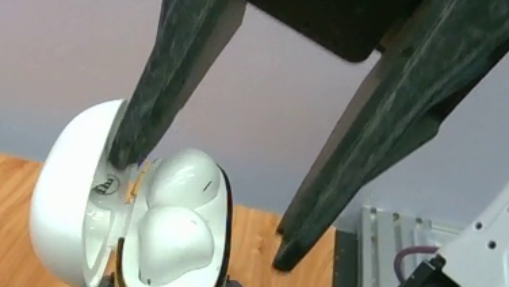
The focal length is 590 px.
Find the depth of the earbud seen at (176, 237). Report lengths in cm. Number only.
11
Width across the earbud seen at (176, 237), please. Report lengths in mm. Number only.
15
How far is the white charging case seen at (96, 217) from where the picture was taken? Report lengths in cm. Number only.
12
